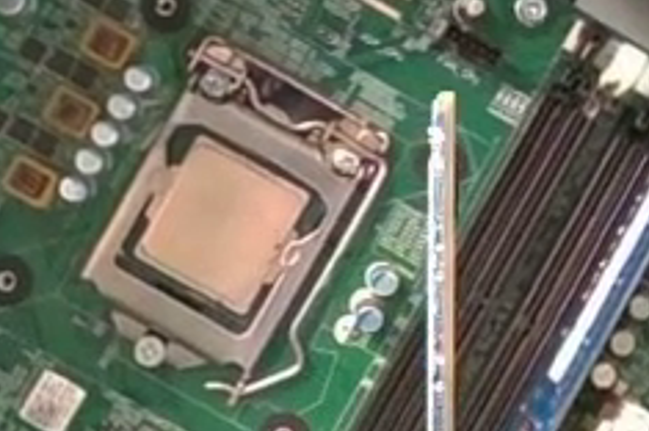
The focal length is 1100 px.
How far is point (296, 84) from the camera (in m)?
0.26
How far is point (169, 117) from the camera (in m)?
0.26
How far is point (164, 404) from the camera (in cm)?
26.0
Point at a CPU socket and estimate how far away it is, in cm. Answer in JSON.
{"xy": [252, 192], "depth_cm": 25.7}
